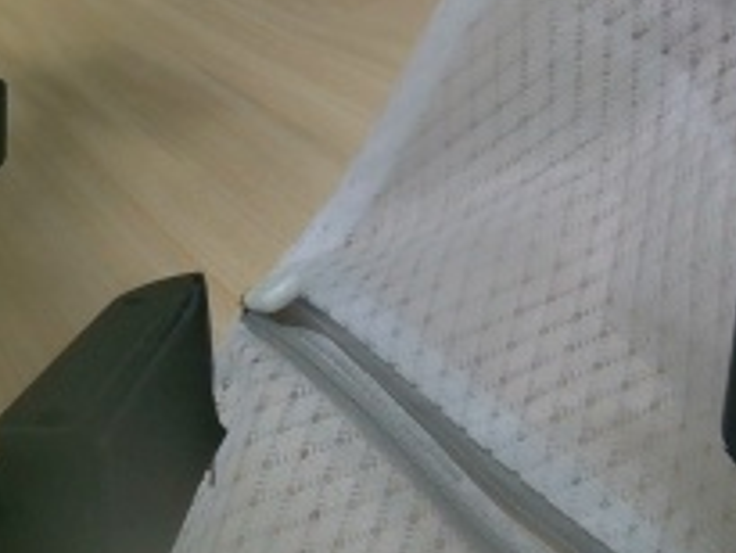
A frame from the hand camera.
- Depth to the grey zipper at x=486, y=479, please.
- 156mm
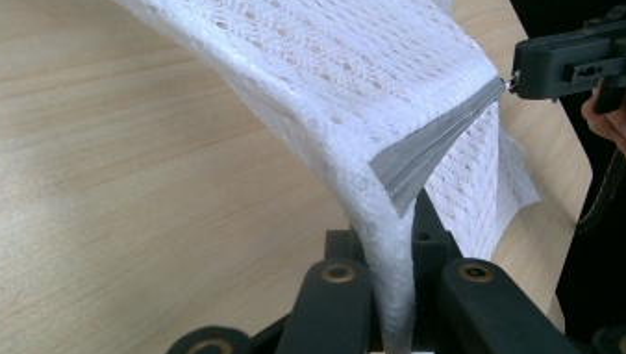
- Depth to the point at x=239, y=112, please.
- 158mm
